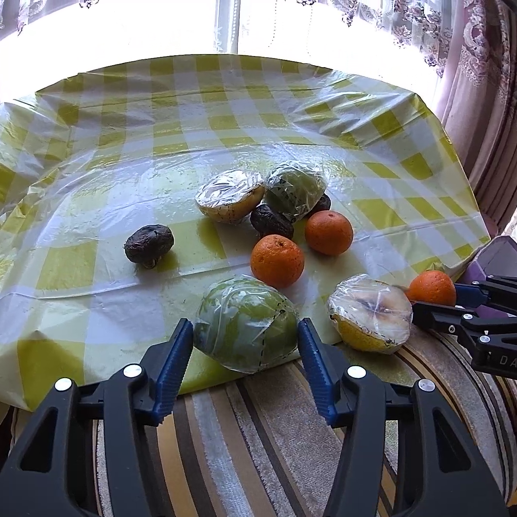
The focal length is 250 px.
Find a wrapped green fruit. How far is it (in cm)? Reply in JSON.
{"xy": [246, 324], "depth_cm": 10.6}
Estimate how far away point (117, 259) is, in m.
0.19
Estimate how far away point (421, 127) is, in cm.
35.2
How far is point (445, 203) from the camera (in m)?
0.32
